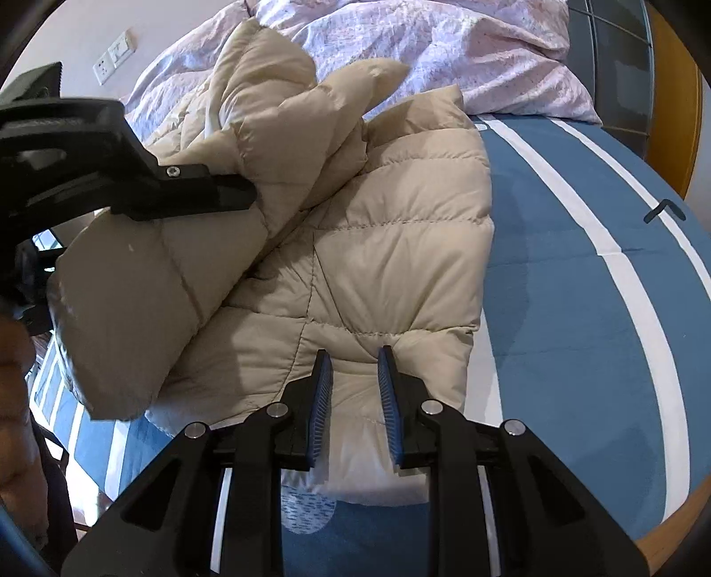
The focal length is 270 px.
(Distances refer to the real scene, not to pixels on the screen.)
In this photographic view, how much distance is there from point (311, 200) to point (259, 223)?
0.103 ft

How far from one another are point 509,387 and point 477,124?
353 mm

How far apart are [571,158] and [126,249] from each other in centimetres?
38.2

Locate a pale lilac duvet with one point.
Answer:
[422,49]

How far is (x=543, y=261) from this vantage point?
0.147m

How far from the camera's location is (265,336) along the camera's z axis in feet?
0.387

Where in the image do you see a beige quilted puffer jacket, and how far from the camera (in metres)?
[382,249], 0.116 metres

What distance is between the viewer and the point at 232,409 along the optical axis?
103mm

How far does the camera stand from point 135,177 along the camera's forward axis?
62 millimetres

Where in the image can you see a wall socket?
[113,56]

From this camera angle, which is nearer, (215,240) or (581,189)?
(215,240)

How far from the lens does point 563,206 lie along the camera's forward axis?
17.1 centimetres

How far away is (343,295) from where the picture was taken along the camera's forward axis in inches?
4.74

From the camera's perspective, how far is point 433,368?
97mm

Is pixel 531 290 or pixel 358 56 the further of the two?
pixel 358 56

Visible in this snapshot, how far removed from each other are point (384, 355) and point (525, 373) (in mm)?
77

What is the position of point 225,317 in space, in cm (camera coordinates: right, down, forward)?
(-6.3, 1.4, 12.3)

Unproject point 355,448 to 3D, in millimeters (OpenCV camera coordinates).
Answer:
(0, 57, 86)

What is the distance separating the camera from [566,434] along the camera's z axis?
0.087m

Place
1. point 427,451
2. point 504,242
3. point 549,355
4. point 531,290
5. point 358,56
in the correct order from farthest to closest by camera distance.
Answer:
point 358,56 → point 504,242 → point 531,290 → point 549,355 → point 427,451
